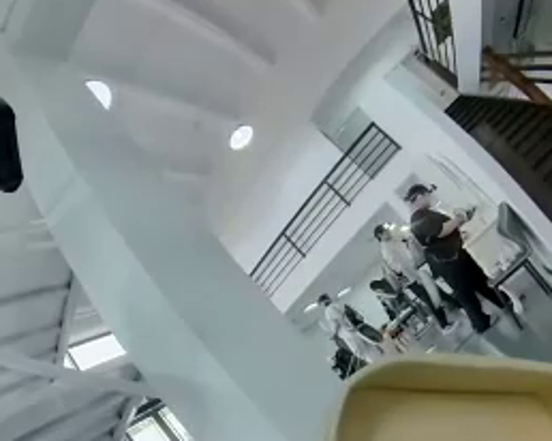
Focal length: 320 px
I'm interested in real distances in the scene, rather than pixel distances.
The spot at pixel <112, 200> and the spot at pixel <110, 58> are 4728 mm apart.
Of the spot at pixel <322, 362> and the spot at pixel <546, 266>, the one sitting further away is the spot at pixel <546, 266>.
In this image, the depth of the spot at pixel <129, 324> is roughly 621 mm.
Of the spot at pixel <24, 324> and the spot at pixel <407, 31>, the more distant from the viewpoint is the spot at pixel <407, 31>.
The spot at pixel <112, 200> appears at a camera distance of 701 mm.
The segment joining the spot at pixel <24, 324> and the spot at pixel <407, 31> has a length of 7814 mm.
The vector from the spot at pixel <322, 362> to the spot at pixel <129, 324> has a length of 419 mm.
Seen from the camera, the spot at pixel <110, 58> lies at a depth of 4391 mm.
